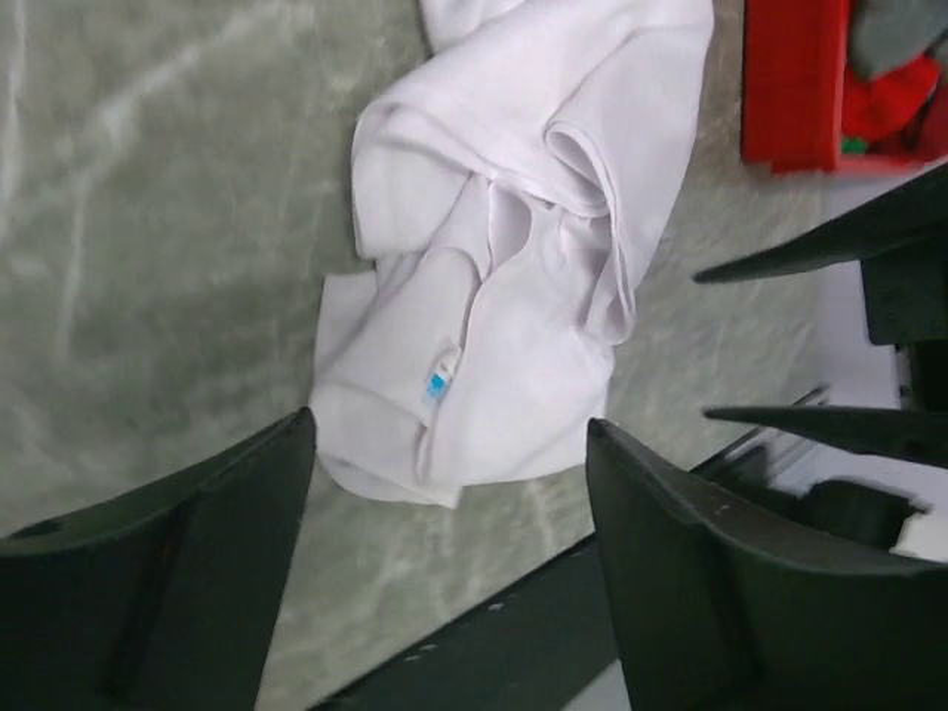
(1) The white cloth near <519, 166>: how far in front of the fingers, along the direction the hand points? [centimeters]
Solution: 17.3 cm.
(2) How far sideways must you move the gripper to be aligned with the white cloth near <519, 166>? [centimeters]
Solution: Right: 2.7 cm.
